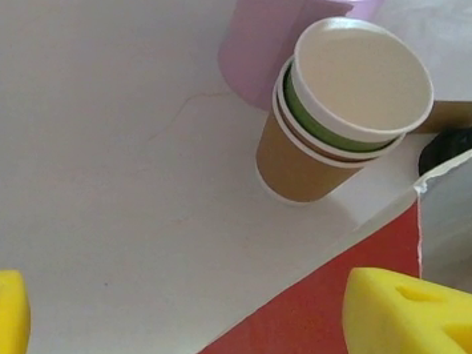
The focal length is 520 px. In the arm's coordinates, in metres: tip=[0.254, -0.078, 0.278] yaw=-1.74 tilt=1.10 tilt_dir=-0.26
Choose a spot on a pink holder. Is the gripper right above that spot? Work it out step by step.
Pink holder: at (277, 28)
Where the gripper would land: below the picture
Error right in the picture: about 0.100 m
Error up in the picture: about 0.245 m
Picture right, in the arm's axes = (cos(yaw), sin(yaw)) = (cos(-1.74), sin(-1.74)) = (-0.168, -0.986)
Picture up, in the arm's axes = (-sin(yaw), cos(yaw)) = (0.986, -0.168)
Move = error right * picture right + error up * picture up = 0.100 * (-0.168, -0.986) + 0.245 * (0.986, -0.168) = (0.225, -0.140) m
Goal = tip + move = (0.254, -0.078) + (0.225, -0.140) = (0.479, -0.218) m
Length of the move = sqrt(0.225^2 + (-0.140)^2) = 0.265 m
Lined up (within 0.02 m)? 0.265 >= 0.02, so no
